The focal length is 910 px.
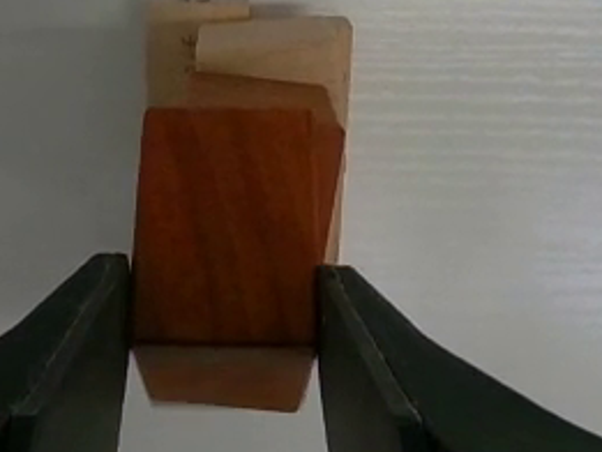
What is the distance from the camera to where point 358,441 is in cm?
10.1

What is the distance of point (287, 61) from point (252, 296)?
60 millimetres

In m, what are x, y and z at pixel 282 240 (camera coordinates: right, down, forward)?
(-0.003, 0.002, 0.148)

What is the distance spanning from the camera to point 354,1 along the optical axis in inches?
8.77

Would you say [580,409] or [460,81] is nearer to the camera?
[460,81]

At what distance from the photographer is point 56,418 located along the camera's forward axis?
88 millimetres

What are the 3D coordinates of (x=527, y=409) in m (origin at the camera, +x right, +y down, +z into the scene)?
(0.021, 0.017, 0.088)

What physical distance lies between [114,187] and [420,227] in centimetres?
8.3

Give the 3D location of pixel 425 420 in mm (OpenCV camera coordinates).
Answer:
(11, 17, 83)

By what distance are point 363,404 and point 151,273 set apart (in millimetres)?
59

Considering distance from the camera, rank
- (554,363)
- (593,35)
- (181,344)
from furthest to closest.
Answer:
(554,363)
(593,35)
(181,344)

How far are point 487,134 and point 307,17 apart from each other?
0.064 metres

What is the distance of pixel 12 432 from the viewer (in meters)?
0.077

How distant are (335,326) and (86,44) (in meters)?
0.132

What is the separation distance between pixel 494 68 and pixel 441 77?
1.4 centimetres

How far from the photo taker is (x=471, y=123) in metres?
0.237

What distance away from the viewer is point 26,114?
0.228 meters

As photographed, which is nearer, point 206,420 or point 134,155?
point 134,155

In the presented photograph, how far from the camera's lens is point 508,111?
237 mm

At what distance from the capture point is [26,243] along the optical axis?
0.796 feet

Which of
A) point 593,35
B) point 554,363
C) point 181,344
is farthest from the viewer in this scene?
point 554,363

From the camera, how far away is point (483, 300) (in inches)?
10.14
